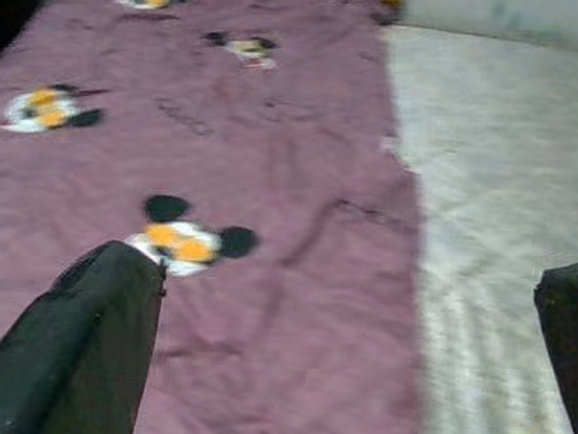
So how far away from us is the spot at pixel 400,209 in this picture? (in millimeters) Approximately 693 millimeters.
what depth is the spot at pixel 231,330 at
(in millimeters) Its depth is about 524 millimeters.
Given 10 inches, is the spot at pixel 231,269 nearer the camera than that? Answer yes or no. No
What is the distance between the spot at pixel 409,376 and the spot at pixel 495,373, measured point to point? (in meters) I'd say 0.108 meters.
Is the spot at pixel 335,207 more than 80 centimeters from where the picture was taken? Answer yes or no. No
